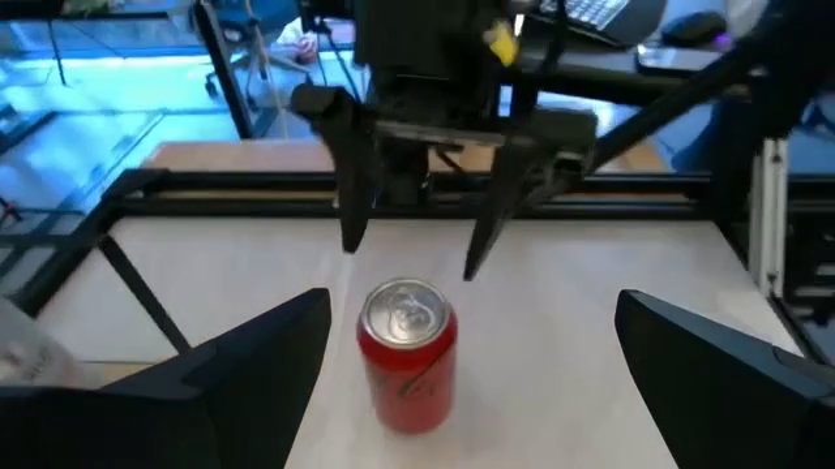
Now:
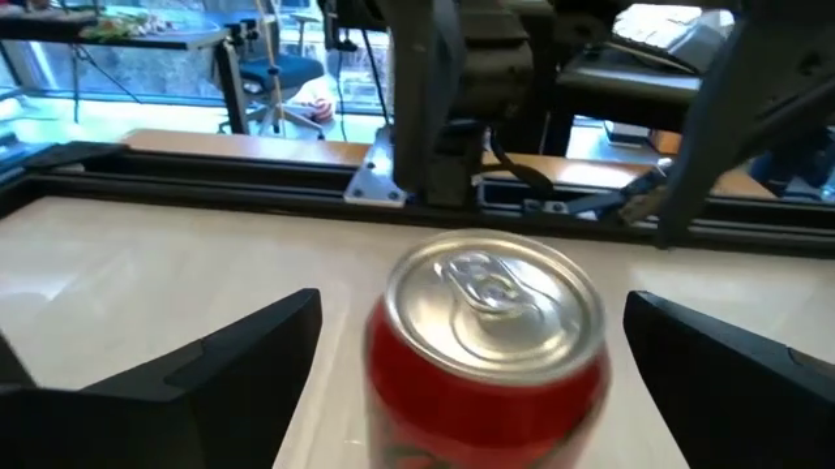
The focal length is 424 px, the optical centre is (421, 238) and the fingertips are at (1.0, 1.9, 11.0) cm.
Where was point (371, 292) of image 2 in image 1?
[361, 270]
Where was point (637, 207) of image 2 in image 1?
[538, 195]
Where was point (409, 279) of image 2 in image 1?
[372, 304]
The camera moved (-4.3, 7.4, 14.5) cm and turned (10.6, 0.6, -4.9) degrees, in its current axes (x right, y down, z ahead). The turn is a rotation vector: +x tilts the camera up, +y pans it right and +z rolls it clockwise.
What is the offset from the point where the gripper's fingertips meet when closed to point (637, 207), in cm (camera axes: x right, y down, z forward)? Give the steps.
In image 1: (538, 195)
Lens distortion: small
With the camera's turn undone = (538, 195) rotated by (-10.6, -0.6, 4.9) degrees = (533, 284)
Shift in x = 533 - 637 = -104 px
Pixels from centre = 533 - 421 = 112 px
Depth = (focal length * move right - pixels from centre * move ahead) / shift = (424 * (-4.3) - 112 * 14.5) / (-104) = (-1823.2 - 1624) / (-104) = -3447.2 / (-104) = 33.1 cm
Right of the camera = (x - centre x) * depth / focal length = (637 - 421) * 33.1 / 424 = 16.9 cm
Down from the camera = (y - centre y) * depth / focal length = (207 - 238) * 33.1 / 424 = -2.4 cm
From the fingertips = (right, down, depth) - fingertips = (16.9, -2.4, 33.1) - (1.0, 1.9, 11.0) = (15.9, -4.3, 22.1) cm
Is that point where the fingertips would close? no
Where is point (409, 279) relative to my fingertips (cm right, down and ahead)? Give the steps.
In image 1: (372, 304)
Lens distortion: small
With the camera's turn undone = (372, 304) rotated by (-10.6, -0.6, 4.9) degrees = (356, 383)
Shift in y = 383 - 279 = 104 px
Pixels from centre = 383 - 238 = 145 px
Depth = (focal length * move down - pixels from centre * move ahead) / shift = (424 * 7.4 - 145 * 14.5) / 104 = (3137.6 - 2102.5) / 104 = 1035.1 / 104 = 10.0 cm
Right of the camera = (x - centre x) * depth / focal length = (409 - 421) * 10.0 / 424 = -0.3 cm
Down from the camera = (y - centre y) * depth / focal length = (279 - 238) * 10.0 / 424 = 1.0 cm
From the fingertips = (right, down, depth) - fingertips = (-0.3, 1.0, 10.0) - (1.0, 1.9, 11.0) = (-1.3, -0.9, -1.0) cm
Is that point where the fingertips would close? maybe
